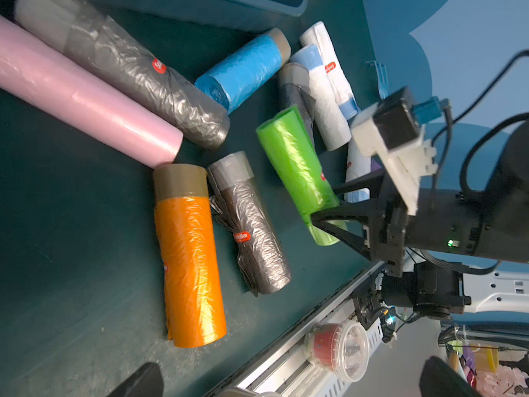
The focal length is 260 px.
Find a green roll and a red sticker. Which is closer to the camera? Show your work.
Green roll: at (285, 142), depth ≈ 26.9 cm
Red sticker: at (158, 65), depth ≈ 21.4 cm
Depths: 21.4 < 26.9
Closer to the camera: red sticker
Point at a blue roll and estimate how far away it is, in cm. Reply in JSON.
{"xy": [229, 83], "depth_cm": 26.4}
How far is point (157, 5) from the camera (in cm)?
23.5
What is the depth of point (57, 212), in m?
0.19
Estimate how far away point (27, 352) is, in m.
0.17
